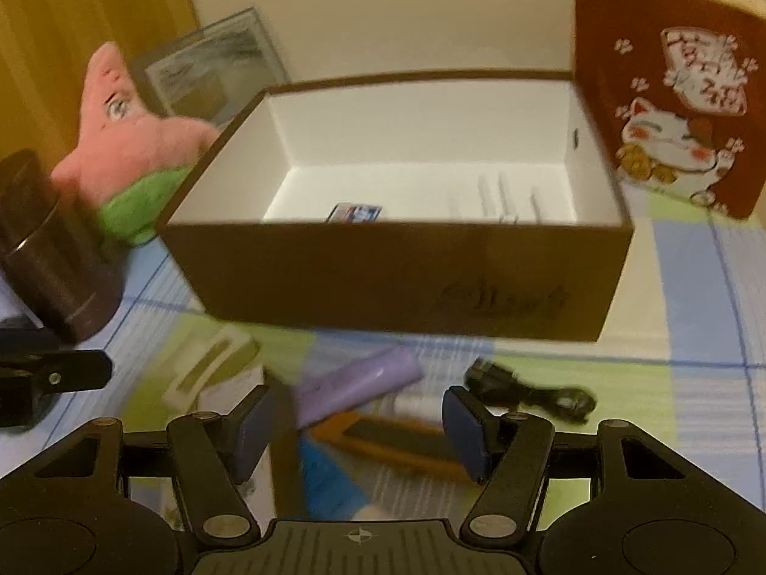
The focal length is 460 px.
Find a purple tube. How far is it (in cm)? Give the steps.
Position in the image: (361, 380)
Edge pixels: (297, 406), (415, 358)
Size in the image = sqrt((415 - 297)^2 + (406 - 358)^2) = 127 px
Actual size ≈ 9.4 cm
Distance from the camera = focal length * actual size / size in the image = 460 * 9.4 / 127 = 34.0 cm
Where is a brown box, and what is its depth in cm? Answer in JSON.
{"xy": [503, 229], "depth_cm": 25.7}
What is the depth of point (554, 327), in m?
0.316
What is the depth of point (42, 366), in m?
0.154
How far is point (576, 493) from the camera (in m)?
0.224
